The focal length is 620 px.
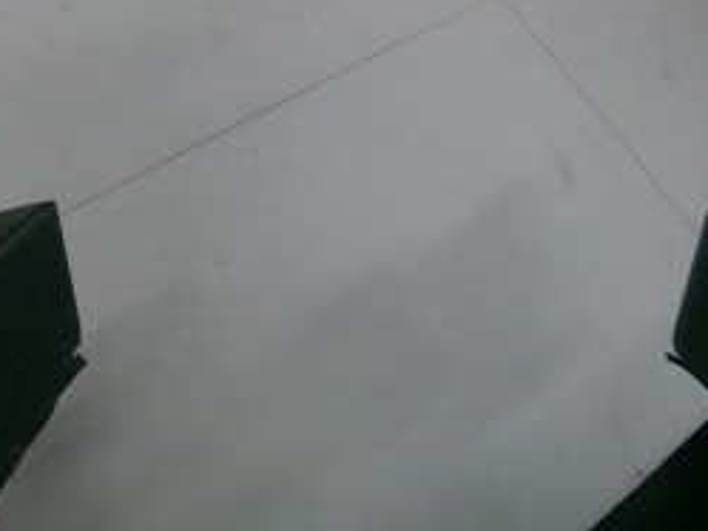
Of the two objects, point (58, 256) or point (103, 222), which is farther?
point (103, 222)

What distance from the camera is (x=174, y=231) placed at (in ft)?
0.397

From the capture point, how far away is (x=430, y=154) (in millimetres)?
138

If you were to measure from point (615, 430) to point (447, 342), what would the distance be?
3.9 centimetres

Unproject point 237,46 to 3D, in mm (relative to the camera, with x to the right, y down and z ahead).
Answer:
(-26, -48, 138)

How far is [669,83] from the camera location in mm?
159

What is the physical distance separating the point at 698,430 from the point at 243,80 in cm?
12.2

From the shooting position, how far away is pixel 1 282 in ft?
0.226

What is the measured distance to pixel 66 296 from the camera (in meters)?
0.082

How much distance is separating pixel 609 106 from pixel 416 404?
8.9 cm

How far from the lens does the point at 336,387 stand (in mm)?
117

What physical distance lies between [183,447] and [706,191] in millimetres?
133

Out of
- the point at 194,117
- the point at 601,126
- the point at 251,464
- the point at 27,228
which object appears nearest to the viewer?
the point at 27,228

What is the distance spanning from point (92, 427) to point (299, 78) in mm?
84

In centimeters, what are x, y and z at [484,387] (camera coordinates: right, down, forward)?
(2.6, 2.4, 12.3)

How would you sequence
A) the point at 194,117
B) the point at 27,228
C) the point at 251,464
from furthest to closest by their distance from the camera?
the point at 194,117 → the point at 251,464 → the point at 27,228

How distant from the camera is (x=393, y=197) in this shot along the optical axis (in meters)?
0.133

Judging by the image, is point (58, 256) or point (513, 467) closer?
point (58, 256)

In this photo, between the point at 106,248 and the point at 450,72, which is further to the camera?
the point at 450,72

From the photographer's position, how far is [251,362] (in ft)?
0.380

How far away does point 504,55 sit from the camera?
152 millimetres

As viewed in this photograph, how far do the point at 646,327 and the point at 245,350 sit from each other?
86 millimetres

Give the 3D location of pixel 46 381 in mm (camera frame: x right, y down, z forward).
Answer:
(-40, 15, 78)
